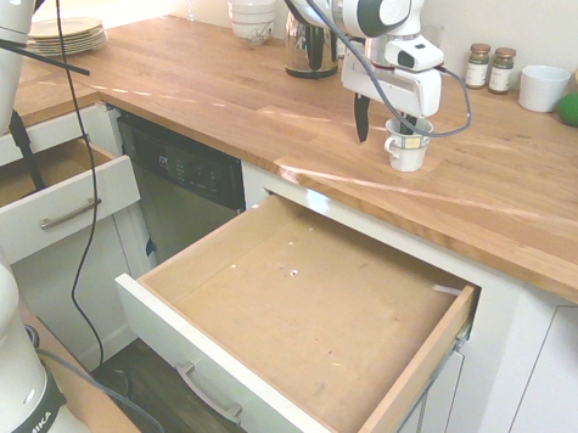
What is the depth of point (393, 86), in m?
0.790
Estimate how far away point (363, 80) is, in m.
0.840
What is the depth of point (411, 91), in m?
0.763
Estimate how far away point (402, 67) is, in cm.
75.0
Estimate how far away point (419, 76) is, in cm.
73.2
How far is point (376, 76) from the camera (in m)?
0.815
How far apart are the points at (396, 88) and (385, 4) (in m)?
0.168
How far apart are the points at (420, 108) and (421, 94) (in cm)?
2.6
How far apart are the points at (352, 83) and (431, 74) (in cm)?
16.8
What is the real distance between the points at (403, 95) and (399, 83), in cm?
2.1
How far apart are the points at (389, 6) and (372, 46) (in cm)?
10.8
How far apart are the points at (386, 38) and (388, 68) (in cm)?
5.3
